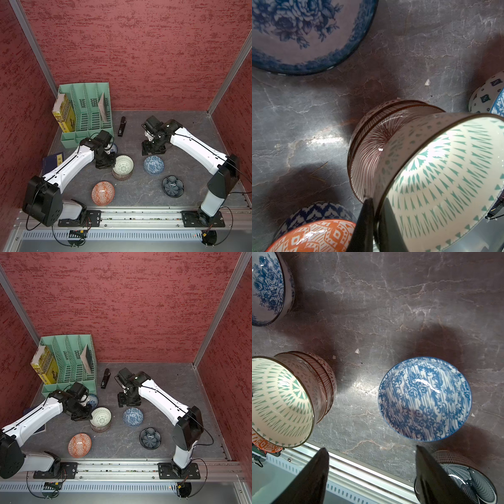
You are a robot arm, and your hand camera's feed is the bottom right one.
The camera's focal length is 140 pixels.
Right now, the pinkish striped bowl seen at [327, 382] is 13 centimeters from the gripper tips.
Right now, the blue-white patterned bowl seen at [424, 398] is 17 centimeters from the gripper tips.
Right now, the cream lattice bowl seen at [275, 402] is 20 centimeters from the gripper tips.
